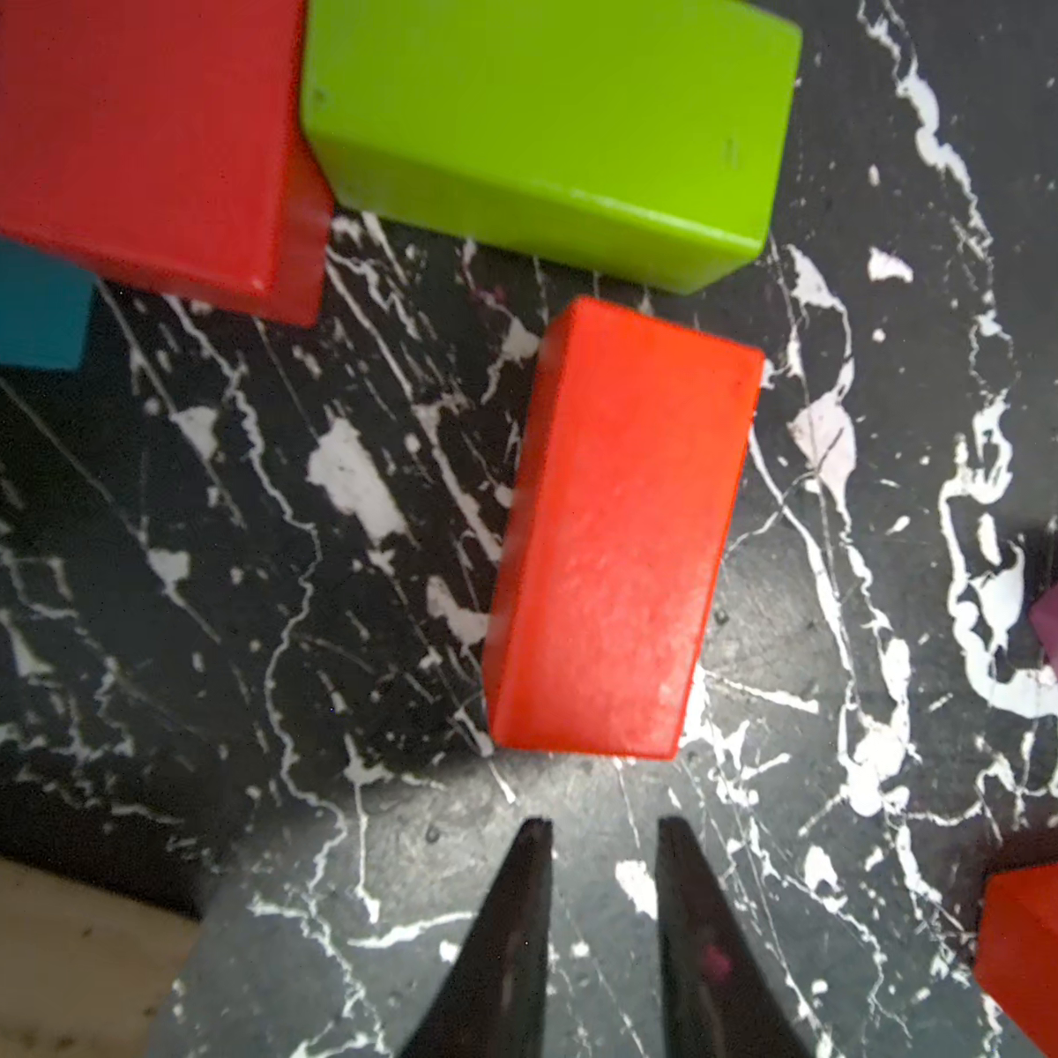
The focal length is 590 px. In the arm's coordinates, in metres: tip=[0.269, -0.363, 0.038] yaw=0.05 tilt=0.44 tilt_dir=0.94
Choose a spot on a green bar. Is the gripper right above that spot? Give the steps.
Green bar: at (565, 130)
Going straight down, the gripper lands at: (575, 777)
Gap right in the picture ~ -0.008 m
Gap up in the picture ~ 0.098 m
Picture right, in the arm's axes = (cos(yaw), sin(yaw)) = (cos(0.05), sin(0.05)) = (0.999, 0.050)
Picture up, in the arm's axes = (-sin(yaw), cos(yaw)) = (-0.050, 0.999)
Move = gap right * picture right + gap up * picture up = -0.008 * (0.999, 0.050) + 0.098 * (-0.050, 0.999) = (-0.013, 0.098) m
New position = tip + move = (0.269, -0.363) + (-0.013, 0.098) = (0.256, -0.265) m
Distance to move = sqrt((-0.013)**2 + 0.098**2) = 0.099 m
Lined up (within 0.02 m)? 0.099 >= 0.02, so no
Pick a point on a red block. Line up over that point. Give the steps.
Red block: at (641, 409)
Going straight down, the gripper lands at: (575, 777)
Gap right in the picture ~ 0.001 m
Gap up in the picture ~ 0.066 m
Picture right, in the arm's axes = (cos(yaw), sin(yaw)) = (cos(0.05), sin(0.05)) = (0.999, 0.050)
Picture up, in the arm's axes = (-sin(yaw), cos(yaw)) = (-0.050, 0.999)
Move = gap right * picture right + gap up * picture up = 0.001 * (0.999, 0.050) + 0.066 * (-0.050, 0.999) = (-0.002, 0.066) m
New position = tip + move = (0.269, -0.363) + (-0.002, 0.066) = (0.267, -0.297) m
Distance to move = sqrt((-0.002)**2 + 0.066**2) = 0.066 m
Lined up before the move (within 0.02 m)? 0.066 >= 0.02, so no
